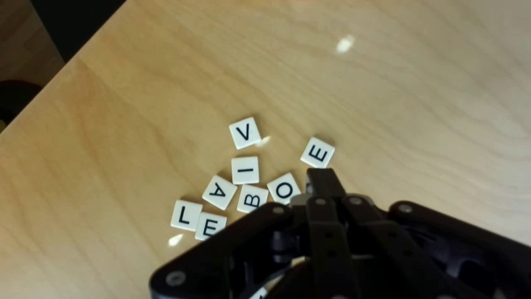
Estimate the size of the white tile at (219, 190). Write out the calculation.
Physical size ≈ 1.9 cm
Opposite edges: (212, 204), (226, 180)
Size in pixels = sqrt((226 - 212)^2 + (204 - 180)^2) = 28 px
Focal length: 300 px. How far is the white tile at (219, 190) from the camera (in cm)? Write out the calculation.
Distance = focal length * physical size / size in pixels = 300 * 1.9 / 28 = 20.4 cm
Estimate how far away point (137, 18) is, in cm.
23.2
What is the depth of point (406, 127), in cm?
21.6
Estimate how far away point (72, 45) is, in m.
1.008
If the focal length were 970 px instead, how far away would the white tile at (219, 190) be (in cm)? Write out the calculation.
Distance = focal length * physical size / size in pixels = 970 * 1.9 / 28 = 65.8 cm
